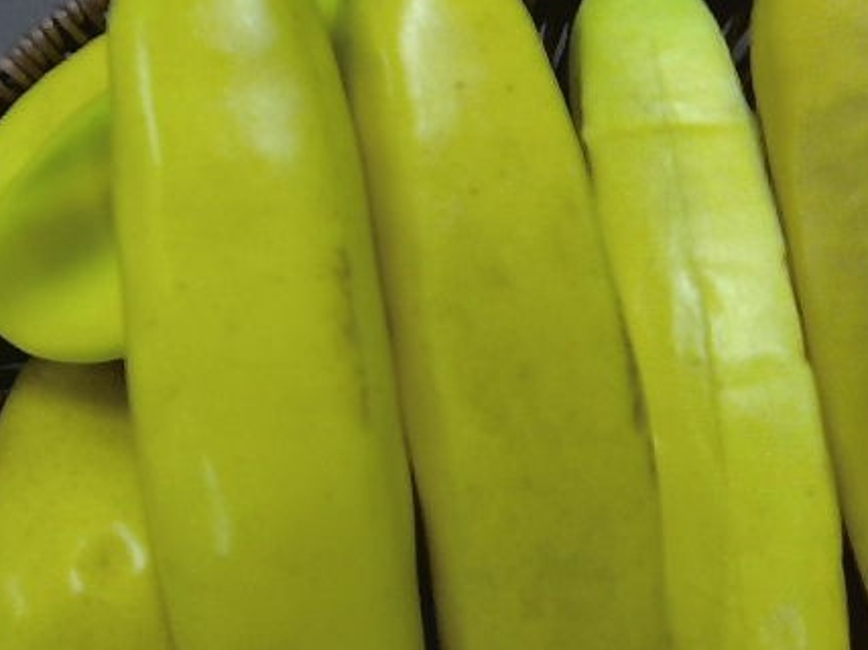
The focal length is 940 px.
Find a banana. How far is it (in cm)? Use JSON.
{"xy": [261, 388], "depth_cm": 13.2}
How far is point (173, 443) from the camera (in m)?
0.136
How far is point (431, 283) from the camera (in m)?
0.140
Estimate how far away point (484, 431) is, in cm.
14.0
